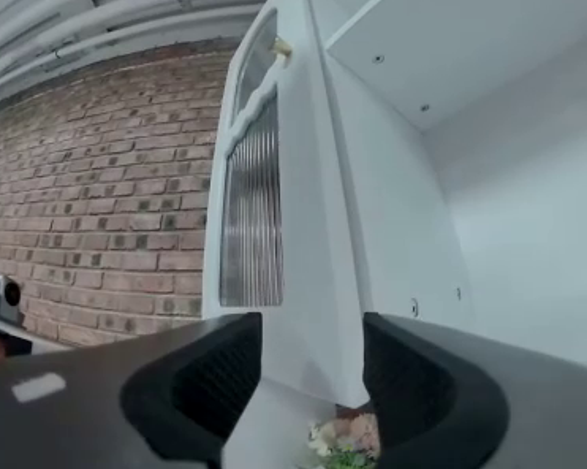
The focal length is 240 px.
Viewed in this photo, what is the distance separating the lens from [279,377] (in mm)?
158

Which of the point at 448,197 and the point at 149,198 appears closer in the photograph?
the point at 448,197

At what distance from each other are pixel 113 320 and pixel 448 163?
86.8 cm

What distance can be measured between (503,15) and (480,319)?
384 millimetres

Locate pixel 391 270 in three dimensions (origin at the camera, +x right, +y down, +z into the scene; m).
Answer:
(0.072, 0.028, 0.169)

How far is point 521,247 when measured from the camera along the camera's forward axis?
23.6 cm

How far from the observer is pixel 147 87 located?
0.833 meters

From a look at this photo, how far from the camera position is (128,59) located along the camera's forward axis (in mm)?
913

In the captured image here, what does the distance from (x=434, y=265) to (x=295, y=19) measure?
35.1 cm

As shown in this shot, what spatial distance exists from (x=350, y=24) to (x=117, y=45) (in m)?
1.499

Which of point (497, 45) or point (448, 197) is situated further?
point (448, 197)

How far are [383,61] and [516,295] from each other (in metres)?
0.343

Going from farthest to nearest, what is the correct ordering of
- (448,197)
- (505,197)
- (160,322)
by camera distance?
(160,322)
(448,197)
(505,197)

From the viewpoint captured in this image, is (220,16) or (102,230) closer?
(102,230)

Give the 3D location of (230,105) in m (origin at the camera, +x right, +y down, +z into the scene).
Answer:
(-0.135, -0.263, 0.442)

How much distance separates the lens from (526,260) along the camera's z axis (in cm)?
23.1

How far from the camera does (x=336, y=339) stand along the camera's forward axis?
14.0 centimetres

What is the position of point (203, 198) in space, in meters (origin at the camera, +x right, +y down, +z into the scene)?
(-0.268, -0.100, 0.683)

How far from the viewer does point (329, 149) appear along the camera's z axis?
172 mm

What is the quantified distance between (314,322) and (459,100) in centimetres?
36.6

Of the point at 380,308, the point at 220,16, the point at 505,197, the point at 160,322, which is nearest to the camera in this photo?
the point at 380,308

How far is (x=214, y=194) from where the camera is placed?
1.306ft

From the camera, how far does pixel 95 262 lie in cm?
63.0
